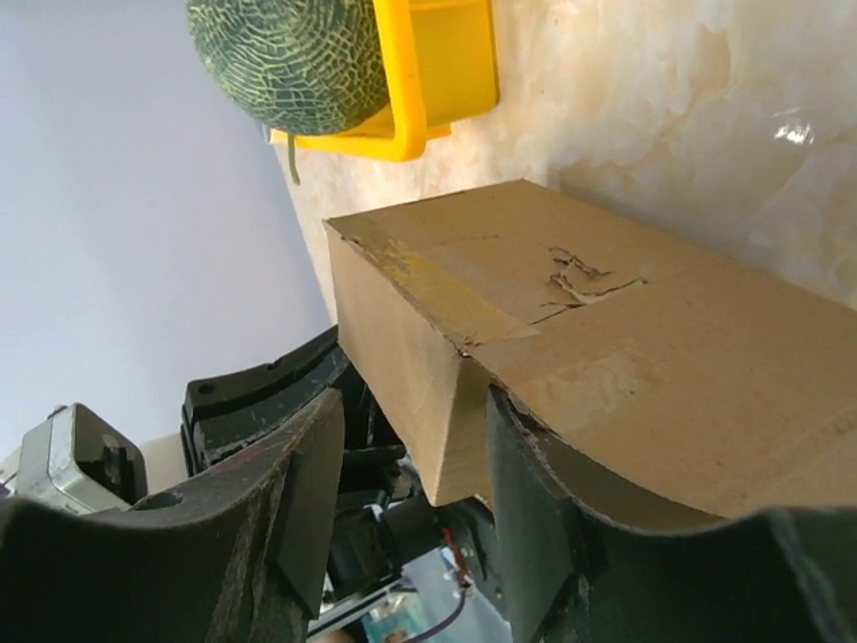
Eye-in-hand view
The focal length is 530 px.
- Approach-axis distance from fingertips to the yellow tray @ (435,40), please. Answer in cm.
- 16.7 centimeters
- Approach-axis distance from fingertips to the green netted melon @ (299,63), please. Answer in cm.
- 17.7 centimeters
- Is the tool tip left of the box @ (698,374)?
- yes
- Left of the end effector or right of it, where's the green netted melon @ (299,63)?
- left
